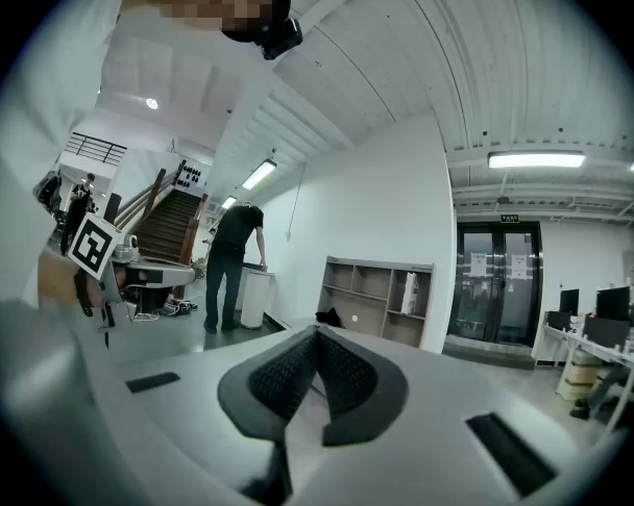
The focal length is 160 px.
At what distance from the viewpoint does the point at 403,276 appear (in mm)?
1032

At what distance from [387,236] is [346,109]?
4.921ft

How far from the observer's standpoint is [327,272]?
4.790 ft

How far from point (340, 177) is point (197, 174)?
7.993 m

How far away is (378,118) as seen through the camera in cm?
138.4

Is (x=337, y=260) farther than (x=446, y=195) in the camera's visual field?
Yes

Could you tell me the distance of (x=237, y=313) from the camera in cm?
215.3

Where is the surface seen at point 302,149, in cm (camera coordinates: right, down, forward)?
(-22.7, -164.0, 221.9)

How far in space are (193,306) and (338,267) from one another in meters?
2.057

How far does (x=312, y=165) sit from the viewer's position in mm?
2343

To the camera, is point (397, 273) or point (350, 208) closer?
point (397, 273)

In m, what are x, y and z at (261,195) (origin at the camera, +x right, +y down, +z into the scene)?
(-1.434, -1.486, 3.787)

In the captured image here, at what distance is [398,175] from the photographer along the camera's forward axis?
1.222 m

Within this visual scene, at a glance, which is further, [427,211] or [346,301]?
[346,301]

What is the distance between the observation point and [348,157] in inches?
69.11

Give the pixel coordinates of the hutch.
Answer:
(376,295)

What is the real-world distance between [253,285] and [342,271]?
115.3 centimetres

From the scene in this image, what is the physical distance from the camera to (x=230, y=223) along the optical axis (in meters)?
1.562
